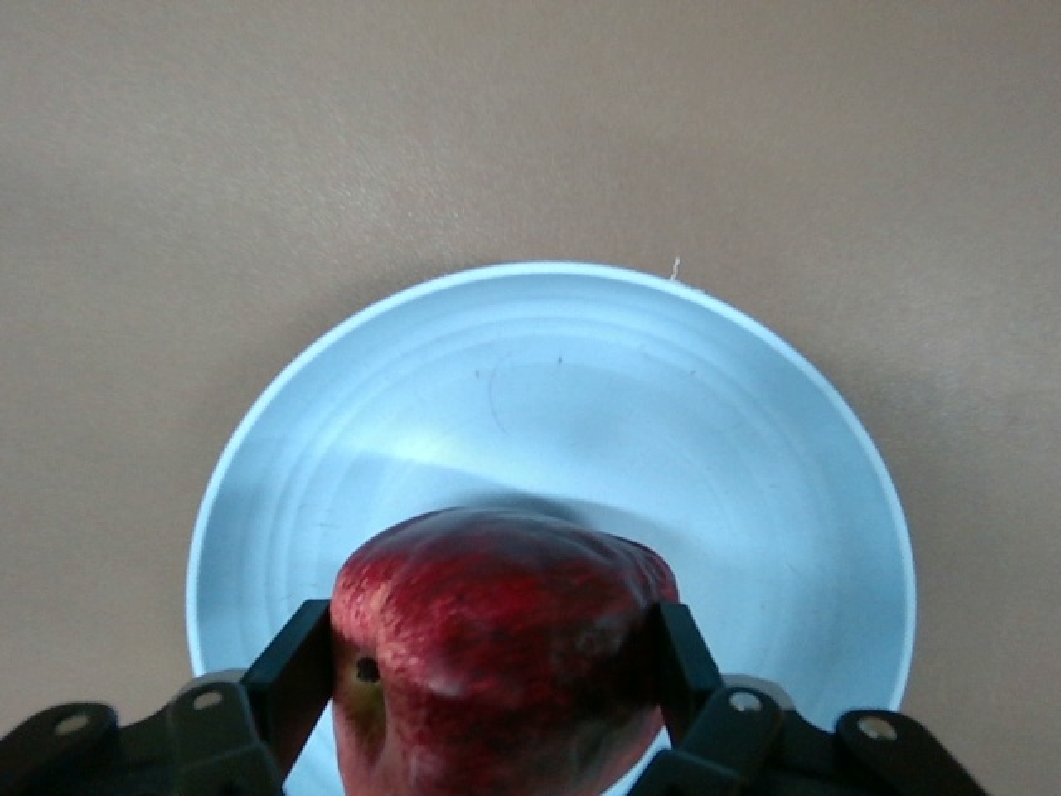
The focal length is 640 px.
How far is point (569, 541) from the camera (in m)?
0.14
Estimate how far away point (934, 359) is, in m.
0.19
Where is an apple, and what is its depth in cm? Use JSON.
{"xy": [498, 640], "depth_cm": 11.5}
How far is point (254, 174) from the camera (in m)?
0.18
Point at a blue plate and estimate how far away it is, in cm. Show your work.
Location: (663, 417)
Edge pixels: (222, 453), (902, 512)
Span in pixels = √((902 − 222)² + (512 − 453)²) = 683 px
True span ≈ 17.9 cm
Distance from the camera = focal length × true span ÷ span in pixels = 640 × 17.9 ÷ 683 = 16.8 cm
